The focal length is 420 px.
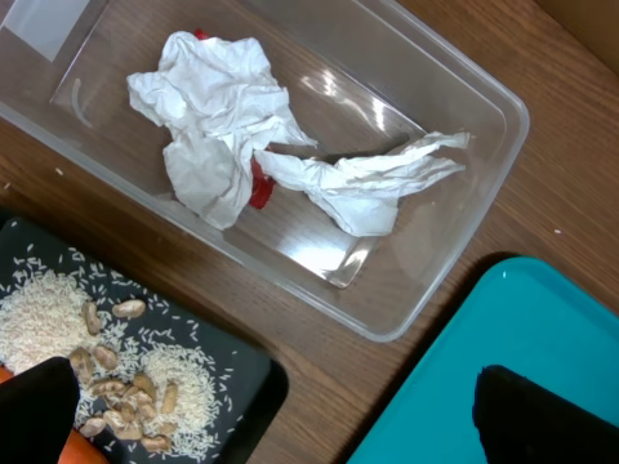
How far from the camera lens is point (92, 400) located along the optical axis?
0.329 meters

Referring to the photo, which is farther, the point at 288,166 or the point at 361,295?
the point at 361,295

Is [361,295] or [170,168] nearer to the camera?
[170,168]

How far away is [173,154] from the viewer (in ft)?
1.002

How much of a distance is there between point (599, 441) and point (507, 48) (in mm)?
398

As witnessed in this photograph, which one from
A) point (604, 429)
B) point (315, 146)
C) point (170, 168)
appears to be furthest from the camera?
point (315, 146)

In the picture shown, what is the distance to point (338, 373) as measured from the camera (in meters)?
0.375

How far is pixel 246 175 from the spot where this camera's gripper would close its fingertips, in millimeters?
229

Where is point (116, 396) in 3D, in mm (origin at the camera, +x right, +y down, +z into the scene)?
(-159, 135, 332)

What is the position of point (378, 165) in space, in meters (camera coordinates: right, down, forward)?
(0.052, -0.051, 0.327)

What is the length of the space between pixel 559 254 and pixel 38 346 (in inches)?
18.32

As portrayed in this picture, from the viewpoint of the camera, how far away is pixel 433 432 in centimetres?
39.5

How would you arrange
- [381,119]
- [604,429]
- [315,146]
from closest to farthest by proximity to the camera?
[604,429] < [315,146] < [381,119]

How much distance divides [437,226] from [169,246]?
0.234 meters

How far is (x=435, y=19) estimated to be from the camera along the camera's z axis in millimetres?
371

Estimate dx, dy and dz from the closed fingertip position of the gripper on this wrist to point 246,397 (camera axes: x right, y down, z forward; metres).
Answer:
(-0.046, 0.109, 0.262)

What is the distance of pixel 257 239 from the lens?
13.92 inches

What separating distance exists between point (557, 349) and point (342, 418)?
217mm

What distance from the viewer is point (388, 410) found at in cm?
37.9

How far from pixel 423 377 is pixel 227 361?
179 mm

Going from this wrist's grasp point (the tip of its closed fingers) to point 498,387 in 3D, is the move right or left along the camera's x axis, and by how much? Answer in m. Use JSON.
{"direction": "right", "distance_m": 0.047}

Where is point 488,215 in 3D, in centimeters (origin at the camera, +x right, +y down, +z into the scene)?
(16.1, -1.5, 39.2)

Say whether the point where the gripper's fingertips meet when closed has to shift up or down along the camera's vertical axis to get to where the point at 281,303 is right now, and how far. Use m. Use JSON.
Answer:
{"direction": "down", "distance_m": 0.028}

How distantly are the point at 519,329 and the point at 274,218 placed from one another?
253 millimetres

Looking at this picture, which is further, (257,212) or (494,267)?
(494,267)

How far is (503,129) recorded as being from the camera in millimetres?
284

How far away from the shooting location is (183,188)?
30.6 centimetres
